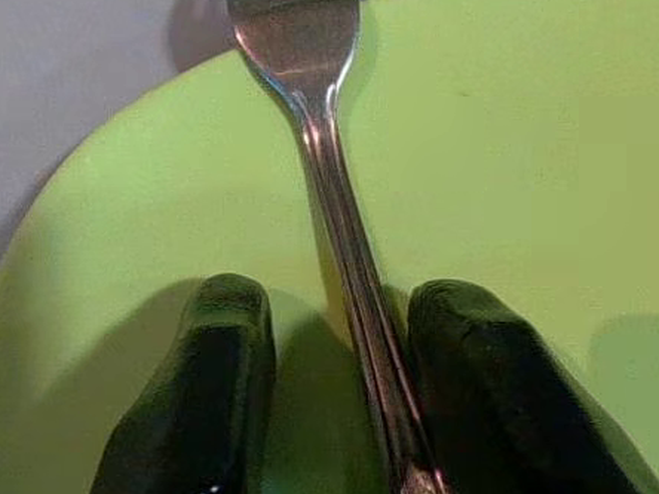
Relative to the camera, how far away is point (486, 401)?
69 millimetres

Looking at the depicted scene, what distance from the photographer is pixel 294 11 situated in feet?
0.388

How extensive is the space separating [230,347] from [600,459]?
4.3 centimetres

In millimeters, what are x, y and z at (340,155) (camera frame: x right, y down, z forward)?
(2, -18, 116)

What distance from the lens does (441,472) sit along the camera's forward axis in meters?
0.085

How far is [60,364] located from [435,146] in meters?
0.080

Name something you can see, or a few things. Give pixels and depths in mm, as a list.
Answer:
- fork (324,159): 115 mm

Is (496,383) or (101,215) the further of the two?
(101,215)

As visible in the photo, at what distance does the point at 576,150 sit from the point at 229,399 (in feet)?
0.296

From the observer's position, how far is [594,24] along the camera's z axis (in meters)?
0.131

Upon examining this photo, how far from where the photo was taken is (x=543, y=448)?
2.44 inches

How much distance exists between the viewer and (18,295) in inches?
4.04

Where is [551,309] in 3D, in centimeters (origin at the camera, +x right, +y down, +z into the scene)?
(4.0, 1.1, 11.0)

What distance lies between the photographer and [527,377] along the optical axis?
0.227 ft

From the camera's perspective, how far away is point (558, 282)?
0.368 ft

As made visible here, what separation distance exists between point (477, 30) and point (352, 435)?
8.6cm

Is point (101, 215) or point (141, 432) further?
point (101, 215)
